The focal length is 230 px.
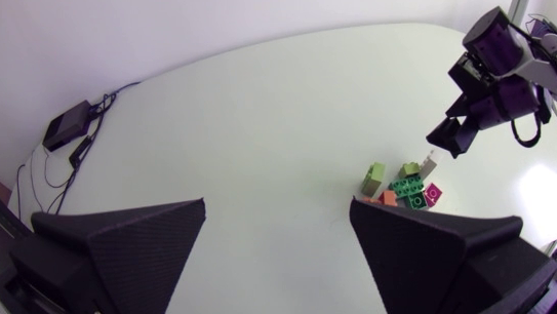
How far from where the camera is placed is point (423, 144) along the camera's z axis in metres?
0.418

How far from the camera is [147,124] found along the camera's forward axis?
1.758ft

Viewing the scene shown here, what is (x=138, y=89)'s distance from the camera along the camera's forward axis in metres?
0.622

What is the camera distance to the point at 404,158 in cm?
40.7

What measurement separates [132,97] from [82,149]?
231mm

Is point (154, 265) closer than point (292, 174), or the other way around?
point (154, 265)

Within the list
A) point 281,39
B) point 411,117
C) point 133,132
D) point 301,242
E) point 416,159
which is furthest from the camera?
point 281,39

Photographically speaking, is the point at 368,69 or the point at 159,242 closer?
the point at 159,242

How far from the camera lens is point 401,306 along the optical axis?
0.211ft

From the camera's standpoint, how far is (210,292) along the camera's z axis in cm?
32.7

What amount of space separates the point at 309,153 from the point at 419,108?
290 millimetres

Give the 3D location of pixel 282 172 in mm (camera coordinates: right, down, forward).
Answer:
(8, 29, 426)

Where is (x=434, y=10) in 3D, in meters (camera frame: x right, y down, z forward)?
(0.637, -0.577, 0.644)

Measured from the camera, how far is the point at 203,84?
1.909ft

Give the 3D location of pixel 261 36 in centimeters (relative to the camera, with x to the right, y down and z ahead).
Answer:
(-5.3, -36.8, 64.6)

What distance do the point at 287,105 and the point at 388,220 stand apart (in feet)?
1.472

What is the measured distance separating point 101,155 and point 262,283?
1.744 ft

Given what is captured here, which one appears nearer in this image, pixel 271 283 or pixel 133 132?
pixel 271 283

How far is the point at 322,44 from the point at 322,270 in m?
0.582

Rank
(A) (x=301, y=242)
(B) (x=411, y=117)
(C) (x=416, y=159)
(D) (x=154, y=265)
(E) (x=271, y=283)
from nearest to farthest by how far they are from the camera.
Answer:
(D) (x=154, y=265) < (E) (x=271, y=283) < (A) (x=301, y=242) < (C) (x=416, y=159) < (B) (x=411, y=117)

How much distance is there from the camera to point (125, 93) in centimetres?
62.6

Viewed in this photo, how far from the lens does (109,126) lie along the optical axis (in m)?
0.558

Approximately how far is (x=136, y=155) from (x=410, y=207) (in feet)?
1.932
